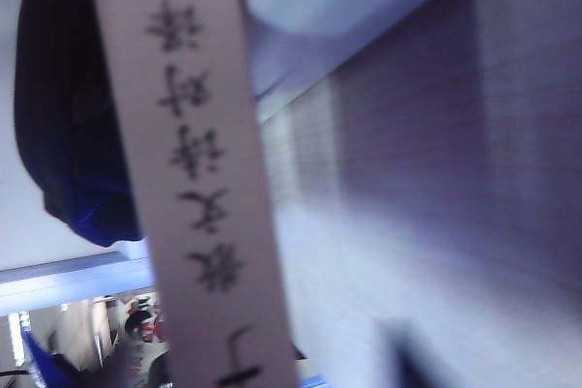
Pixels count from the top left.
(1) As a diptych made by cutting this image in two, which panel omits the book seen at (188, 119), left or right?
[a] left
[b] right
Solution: b
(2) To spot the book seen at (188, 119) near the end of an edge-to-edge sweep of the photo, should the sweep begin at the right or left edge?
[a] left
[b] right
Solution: b
